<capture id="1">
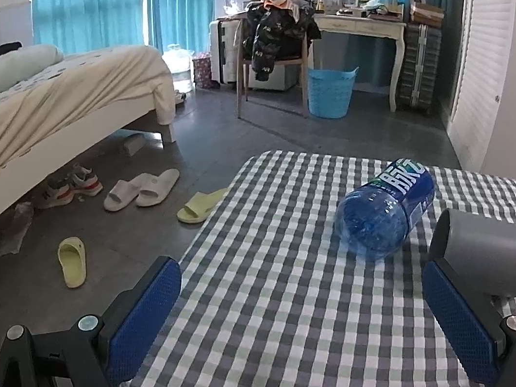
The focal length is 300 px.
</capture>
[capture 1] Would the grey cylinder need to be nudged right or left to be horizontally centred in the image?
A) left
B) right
A)
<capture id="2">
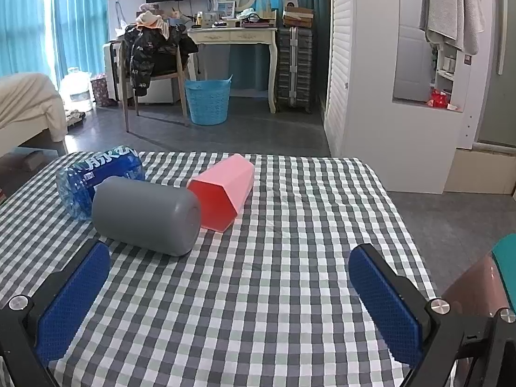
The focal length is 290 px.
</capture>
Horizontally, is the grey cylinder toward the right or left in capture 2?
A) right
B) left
B)
